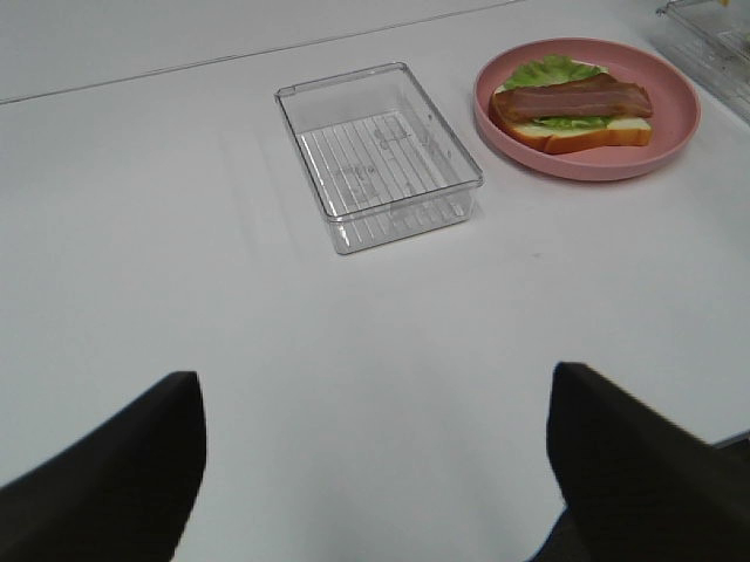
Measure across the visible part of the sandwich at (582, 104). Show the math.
True size ≈ 15.0 cm
Opposite edges: (490, 104), (650, 104)
Size in pixels = 650 - 490 = 160 px
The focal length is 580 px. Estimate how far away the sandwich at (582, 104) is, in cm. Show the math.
Distance from the camera = focal length · true size / size in pixels = 580 · 15.0 / 160 = 54.4 cm
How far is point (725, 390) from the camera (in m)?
0.385
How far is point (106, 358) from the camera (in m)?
0.417
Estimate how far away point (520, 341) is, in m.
0.415
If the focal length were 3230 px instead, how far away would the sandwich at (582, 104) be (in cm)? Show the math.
Distance from the camera = focal length · true size / size in pixels = 3230 · 15.0 / 160 = 302.8 cm
